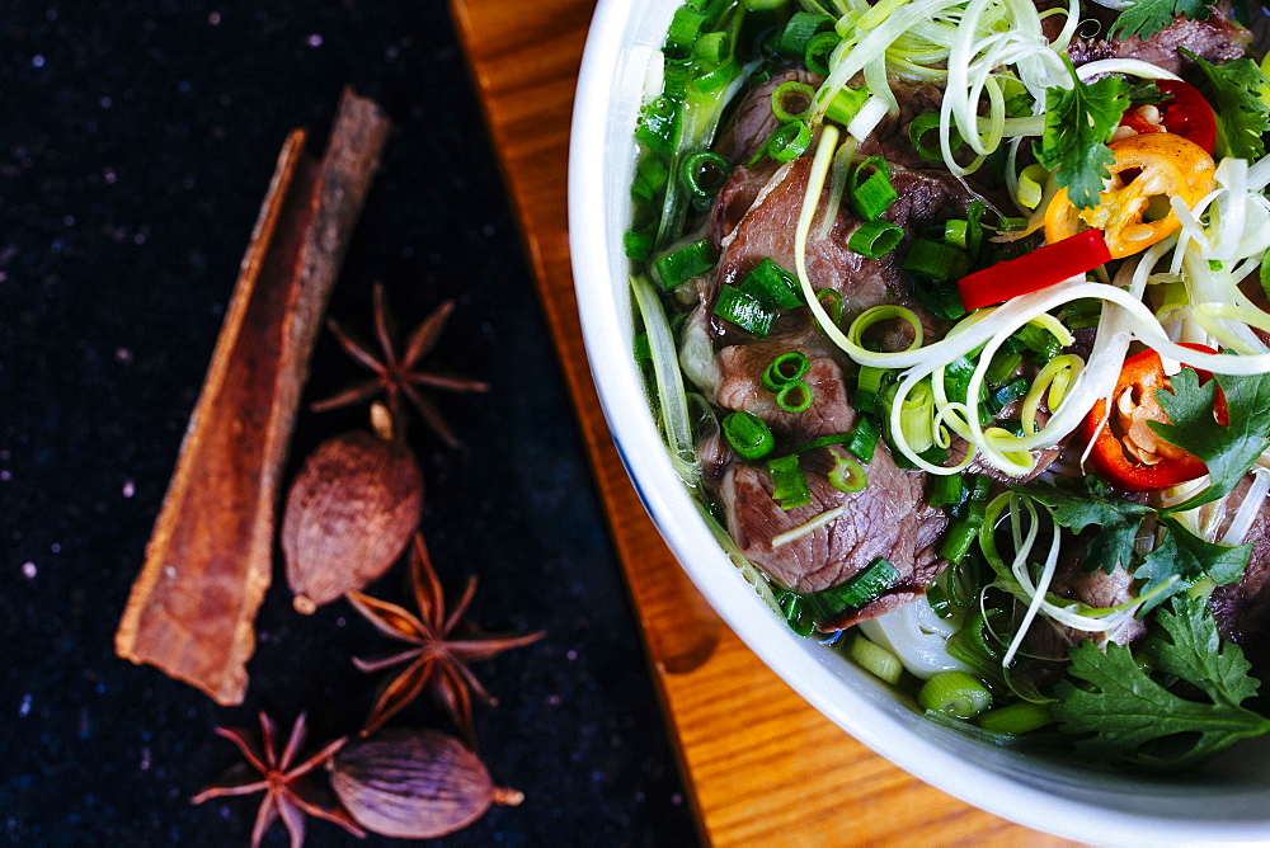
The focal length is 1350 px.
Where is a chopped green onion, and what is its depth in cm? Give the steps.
Pixel: (854, 590)
Edges: (812, 611), (897, 569)
Span in pixels = sqrt((897 - 812)**2 + (611 - 569)**2) = 95 px
Actual span ~ 1.6 cm
Depth = focal length * actual span / span in pixels = 1350 * 1.6 / 95 = 22.7 cm
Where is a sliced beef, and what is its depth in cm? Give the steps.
Pixel: (832, 248)
Edges: (723, 248), (964, 212)
Span in pixels = sqrt((964 - 723)**2 + (248 - 212)**2) = 244 px
Actual span ~ 4.1 cm
Depth = focal length * actual span / span in pixels = 1350 * 4.1 / 244 = 22.7 cm
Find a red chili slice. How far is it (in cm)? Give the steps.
Pixel: (1034, 269)
Edges: (962, 296), (1105, 244)
Span in pixels = sqrt((1105 - 962)**2 + (296 - 244)**2) = 152 px
Actual span ~ 2.4 cm
Depth = focal length * actual span / span in pixels = 1350 * 2.4 / 152 = 21.3 cm
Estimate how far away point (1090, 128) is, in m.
0.210
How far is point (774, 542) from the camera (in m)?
0.227
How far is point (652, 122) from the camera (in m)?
0.235
